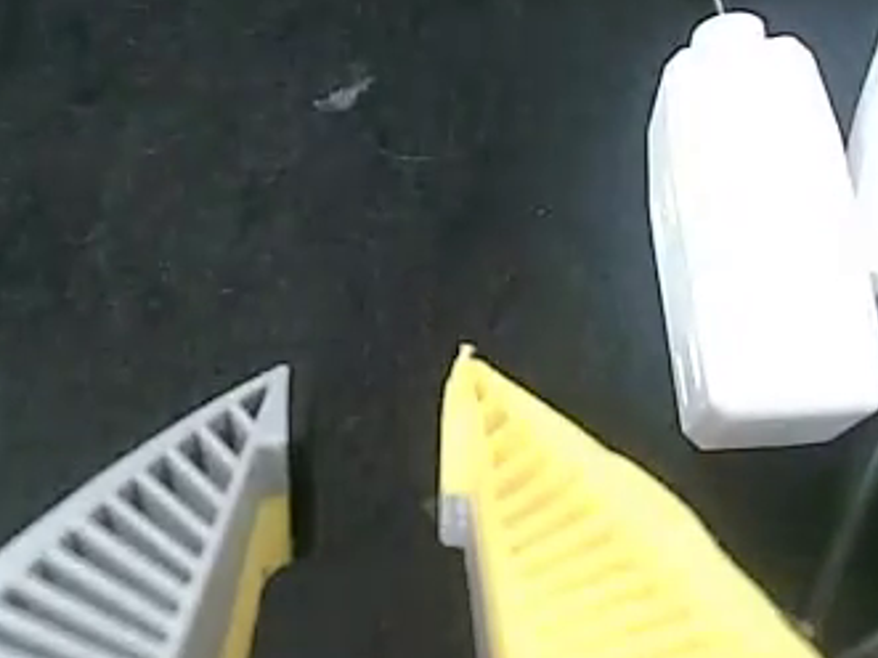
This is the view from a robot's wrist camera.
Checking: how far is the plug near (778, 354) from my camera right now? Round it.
14 cm

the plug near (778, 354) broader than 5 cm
no

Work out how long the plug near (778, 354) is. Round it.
5 cm

